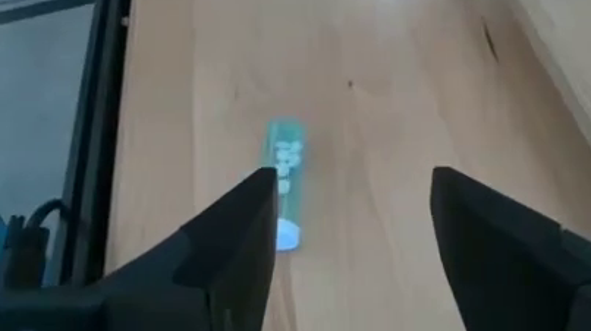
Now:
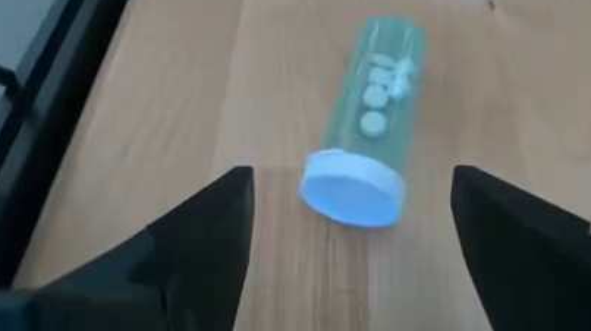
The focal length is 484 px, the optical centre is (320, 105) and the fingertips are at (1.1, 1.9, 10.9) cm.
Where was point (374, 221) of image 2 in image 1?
[287, 246]
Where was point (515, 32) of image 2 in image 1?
[367, 101]
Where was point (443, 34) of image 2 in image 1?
[321, 114]
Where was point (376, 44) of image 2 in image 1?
[276, 136]
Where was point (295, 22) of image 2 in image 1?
[230, 122]
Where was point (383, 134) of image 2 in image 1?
[288, 192]
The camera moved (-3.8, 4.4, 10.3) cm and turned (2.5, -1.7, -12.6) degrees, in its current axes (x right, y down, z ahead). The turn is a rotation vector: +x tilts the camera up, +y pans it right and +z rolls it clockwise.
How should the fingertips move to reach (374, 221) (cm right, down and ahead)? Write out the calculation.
Match in image 1: (287, 246)
Lens distortion: small
Corrected for the turn = (287, 246) rotated by (-2.5, 1.7, 12.6) degrees = (268, 259)
Parallax in x = 268 - 374 = -106 px
Pixels from centre = 268 - 320 = -52 px
Depth = (focal length · move right - pixels from centre · move ahead) / parallax = (484 · (-3.8) - (-52) · 10.3) / (-106) = (-1839.2 - (-535.6)) / (-106) = -1303.6 / (-106) = 12.3 cm
Right of the camera = (x - centre x) · depth / focal length = (374 - 320) · 12.3 / 484 = 1.4 cm
Down from the camera = (y - centre y) · depth / focal length = (221 - 105) · 12.3 / 484 = 2.9 cm
Offset = (right, down, depth) - fingertips = (1.4, 2.9, 12.3) - (1.1, 1.9, 10.9) = (0.3, 1.0, 1.4) cm
Between the fingers? maybe
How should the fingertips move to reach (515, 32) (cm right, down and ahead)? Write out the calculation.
Match in image 1: (367, 101)
Lens distortion: small
Corrected for the turn = (367, 101) rotated by (-2.5, 1.7, 12.6) degrees = (379, 134)
Parallax in x = 379 - 515 = -136 px
Pixels from centre = 379 - 320 = 59 px
Depth = (focal length · move right - pixels from centre · move ahead) / parallax = (484 · (-3.8) - 59 · 10.3) / (-136) = (-1839.2 - 607.7) / (-136) = -2446.9 / (-136) = 18.0 cm
Right of the camera = (x - centre x) · depth / focal length = (515 - 320) · 18.0 / 484 = 7.3 cm
Down from the camera = (y - centre y) · depth / focal length = (32 - 105) · 18.0 / 484 = -2.7 cm
Offset = (right, down, depth) - fingertips = (7.3, -2.7, 18.0) - (1.1, 1.9, 10.9) = (6.2, -4.6, 7.1) cm
Between the fingers? no
